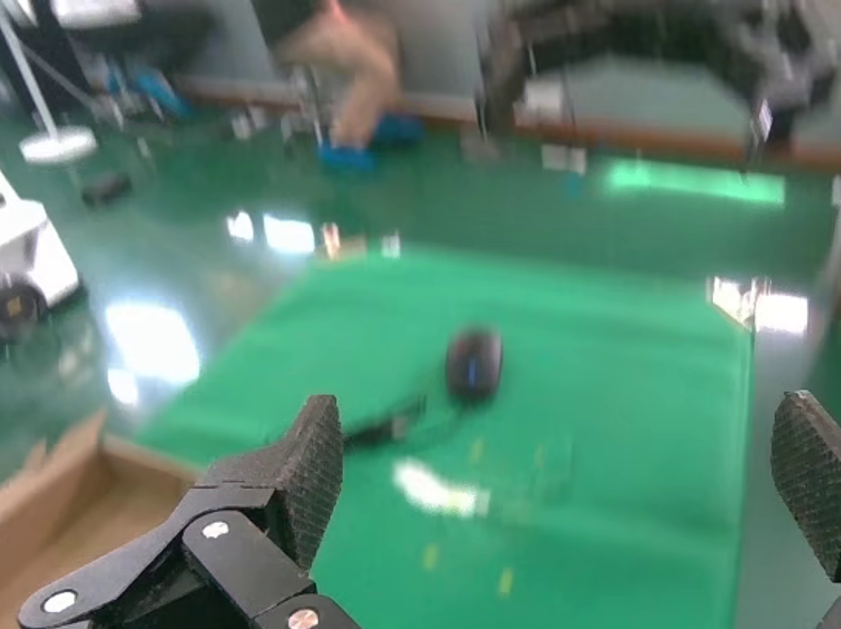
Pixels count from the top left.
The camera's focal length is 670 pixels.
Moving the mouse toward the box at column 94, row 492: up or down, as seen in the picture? down
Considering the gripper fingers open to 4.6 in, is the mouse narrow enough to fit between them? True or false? True
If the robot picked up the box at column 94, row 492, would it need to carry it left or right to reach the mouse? right
